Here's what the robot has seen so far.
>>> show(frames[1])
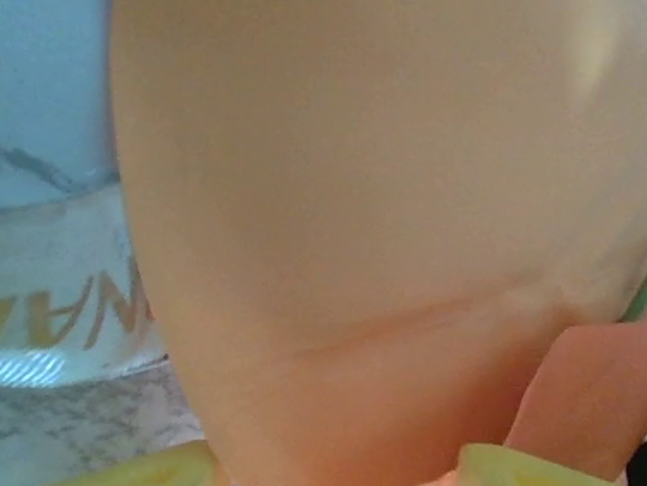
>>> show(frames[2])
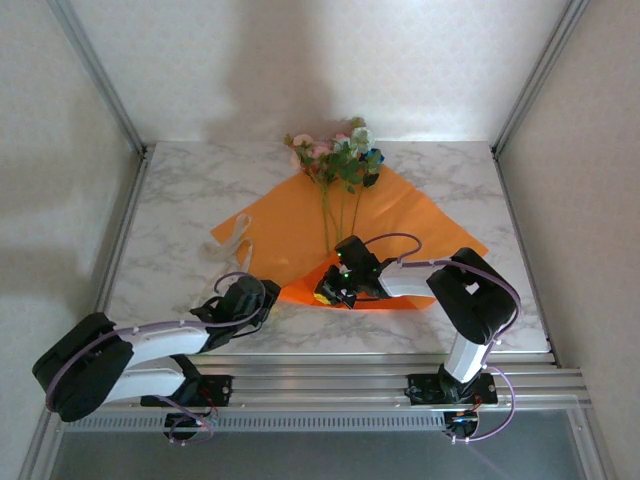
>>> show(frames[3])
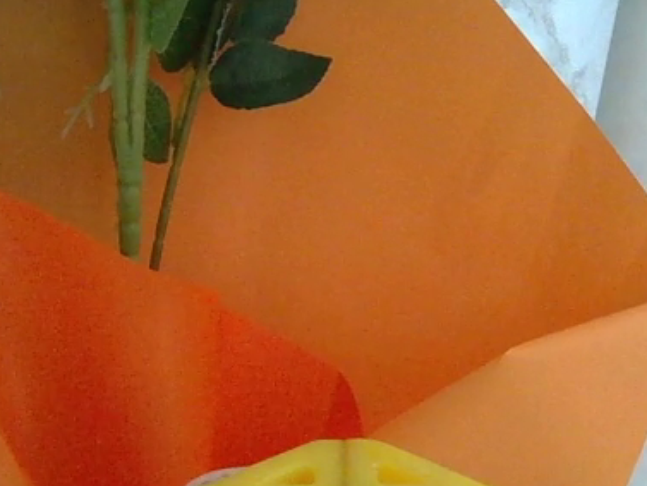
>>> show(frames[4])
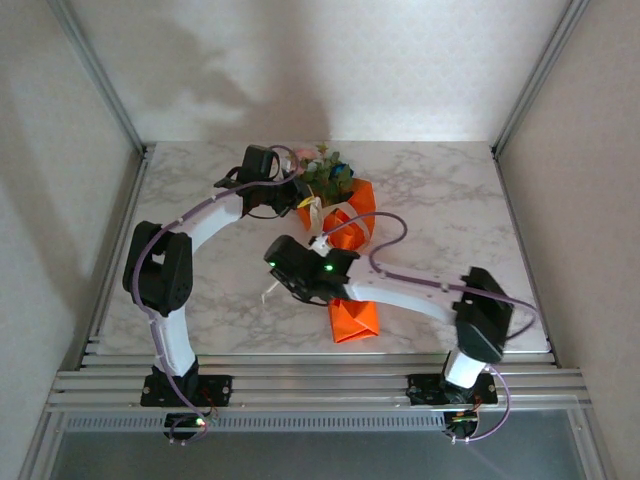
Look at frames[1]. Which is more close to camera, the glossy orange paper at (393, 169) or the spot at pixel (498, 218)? glossy orange paper at (393, 169)
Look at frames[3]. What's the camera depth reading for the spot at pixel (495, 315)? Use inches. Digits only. 9.3
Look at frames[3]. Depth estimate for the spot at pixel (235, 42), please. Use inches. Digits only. 8.9
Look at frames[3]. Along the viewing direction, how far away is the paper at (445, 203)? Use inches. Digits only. 9.4
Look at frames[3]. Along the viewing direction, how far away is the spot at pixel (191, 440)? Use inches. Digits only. 7.3
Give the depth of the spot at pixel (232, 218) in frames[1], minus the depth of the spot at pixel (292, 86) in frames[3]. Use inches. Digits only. -5.0
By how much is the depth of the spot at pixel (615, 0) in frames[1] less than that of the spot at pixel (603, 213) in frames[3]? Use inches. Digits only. 2.0
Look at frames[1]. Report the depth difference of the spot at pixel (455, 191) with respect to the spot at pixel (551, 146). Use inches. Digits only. -1.0
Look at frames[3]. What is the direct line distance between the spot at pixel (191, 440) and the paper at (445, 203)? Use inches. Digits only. 4.7
